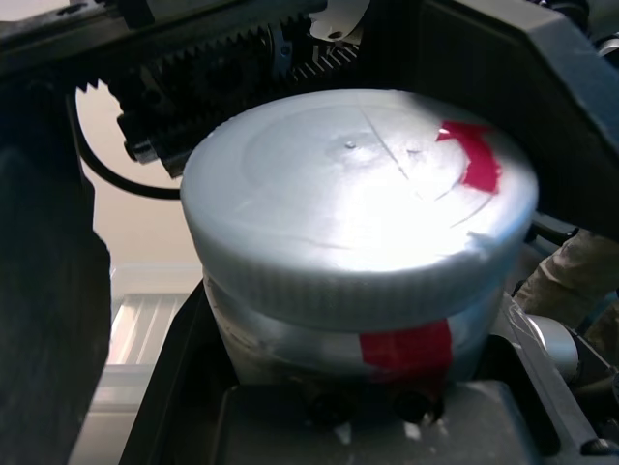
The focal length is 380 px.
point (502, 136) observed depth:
2.8in
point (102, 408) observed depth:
9.3in
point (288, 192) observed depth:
2.6in
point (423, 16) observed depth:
3.5in
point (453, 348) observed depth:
2.6in
